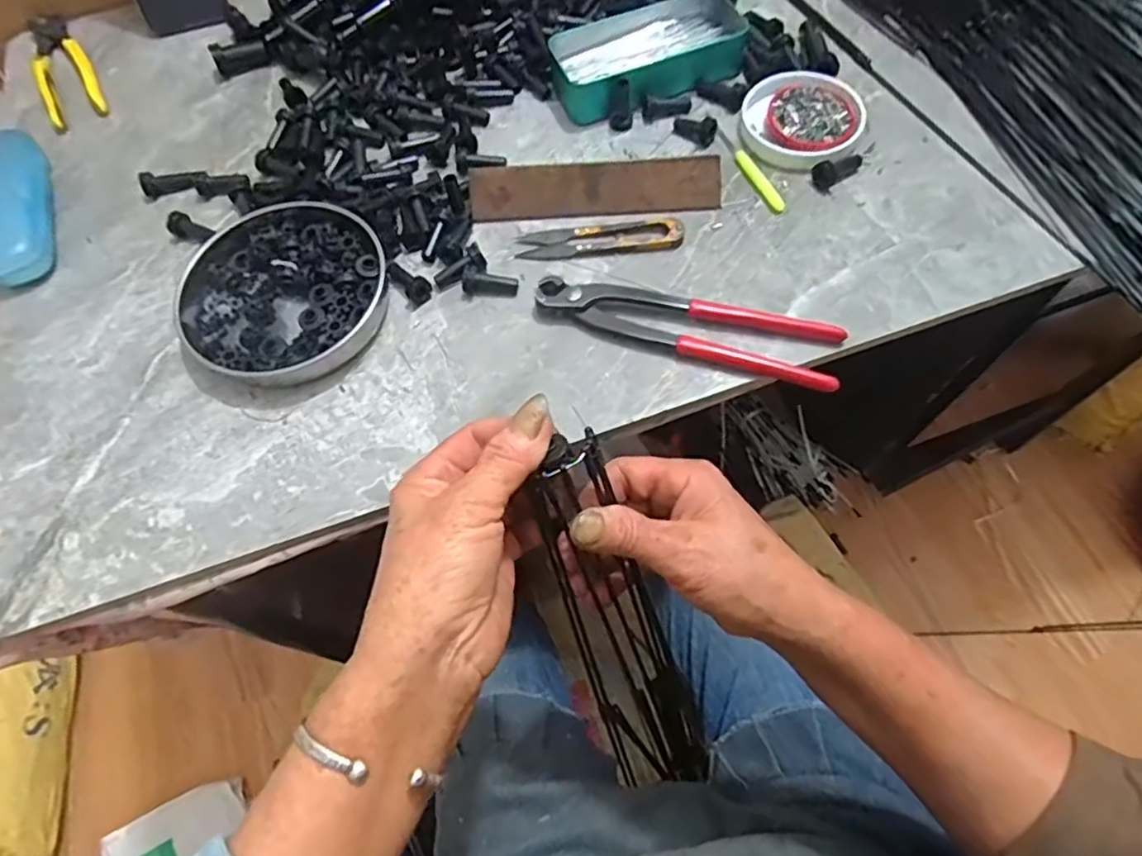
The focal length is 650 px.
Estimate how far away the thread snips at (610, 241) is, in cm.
46.0
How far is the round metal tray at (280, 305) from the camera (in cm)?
44.6
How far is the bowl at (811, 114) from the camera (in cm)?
50.3
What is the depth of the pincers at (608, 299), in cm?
41.8
